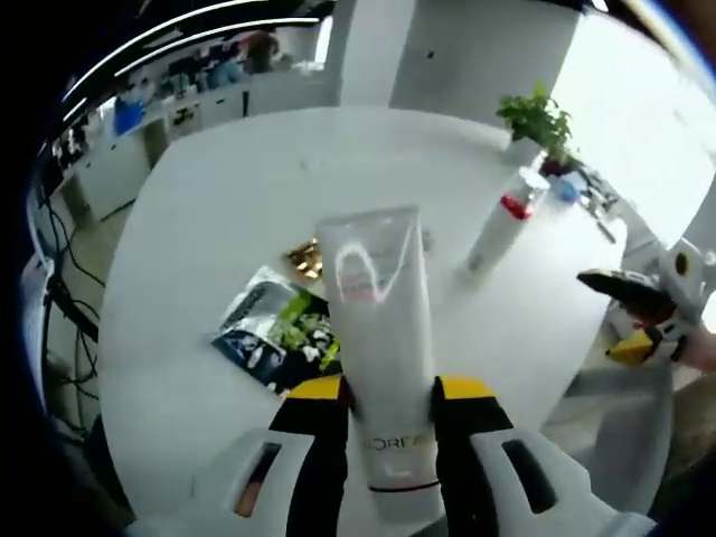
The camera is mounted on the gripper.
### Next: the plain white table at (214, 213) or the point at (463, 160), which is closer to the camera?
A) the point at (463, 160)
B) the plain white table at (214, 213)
B

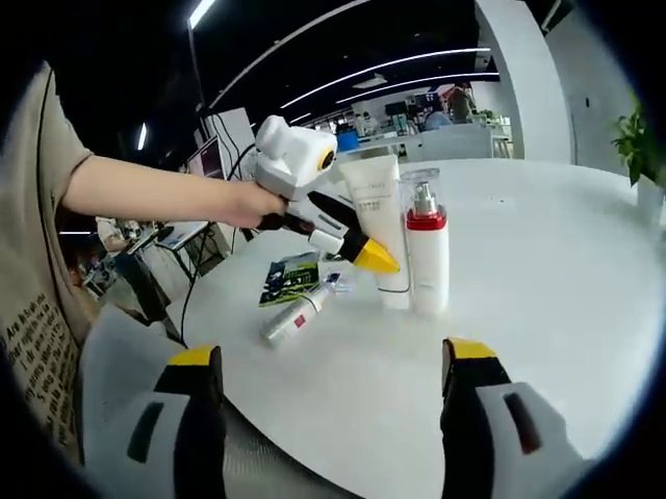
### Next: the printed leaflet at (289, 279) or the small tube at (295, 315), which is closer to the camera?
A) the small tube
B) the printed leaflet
A

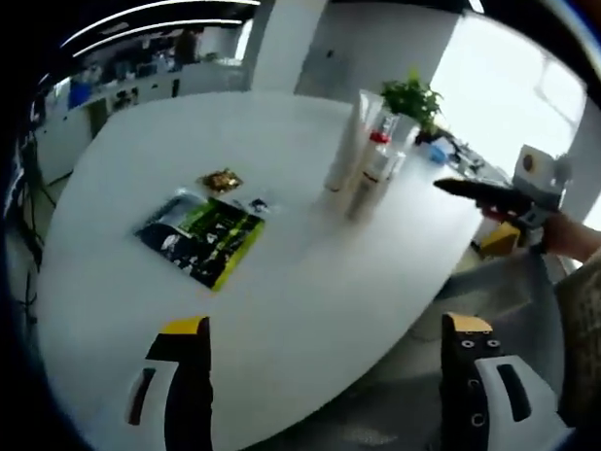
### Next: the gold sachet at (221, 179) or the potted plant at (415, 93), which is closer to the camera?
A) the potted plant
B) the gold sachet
B

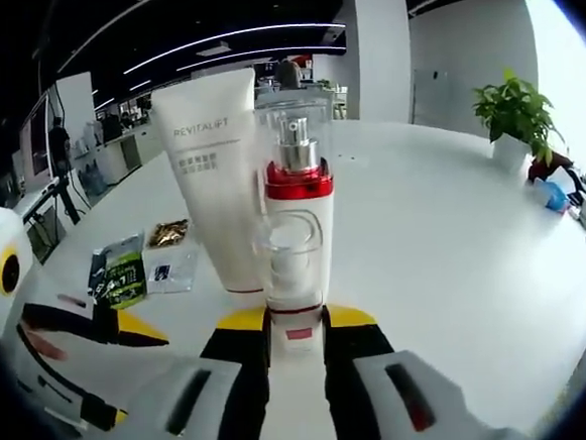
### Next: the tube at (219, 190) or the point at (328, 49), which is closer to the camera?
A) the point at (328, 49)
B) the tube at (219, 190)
B

